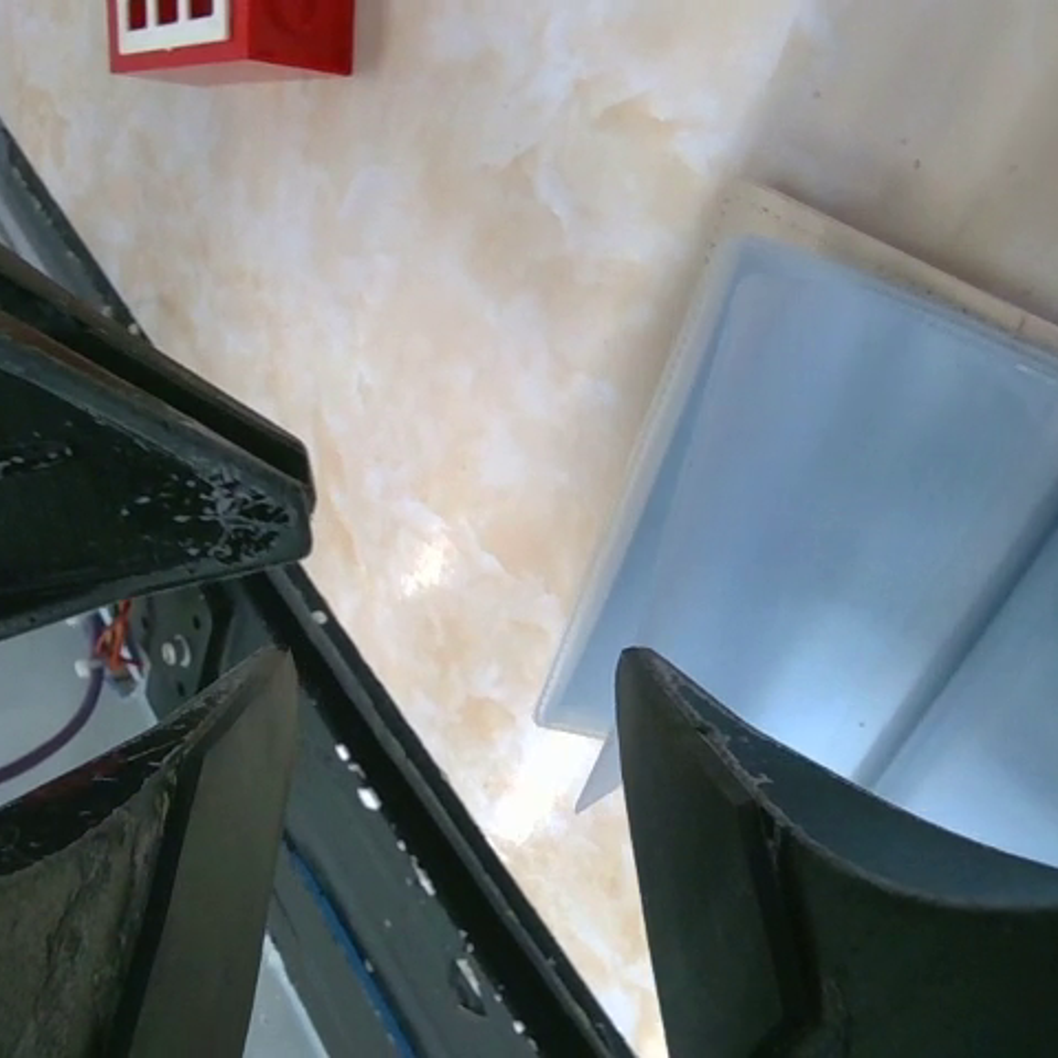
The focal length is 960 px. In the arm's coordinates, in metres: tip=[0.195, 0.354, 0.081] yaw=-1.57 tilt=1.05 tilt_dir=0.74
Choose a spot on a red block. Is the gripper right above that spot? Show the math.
Red block: pixel (203, 49)
Where the gripper would land: (718, 600)
Error right in the image ≈ -0.145 m
Error up in the image ≈ 0.130 m
Image right, in the arm's axes = (cos(yaw), sin(yaw)) = (cos(-1.57), sin(-1.57)) = (0.001, -1.000)
Image up, in the arm's axes = (-sin(yaw), cos(yaw)) = (1.000, 0.001)
Move = error right × image right + error up × image up = -0.145 × (0.001, -1.000) + 0.130 × (1.000, 0.001) = (0.130, 0.145) m
New position = tip + move = (0.195, 0.354) + (0.130, 0.145) = (0.325, 0.499) m
Length of the move = √(0.130² + 0.145²) = 0.195 m
Lined up (within 0.02 m)? 0.195 ≥ 0.02, so no
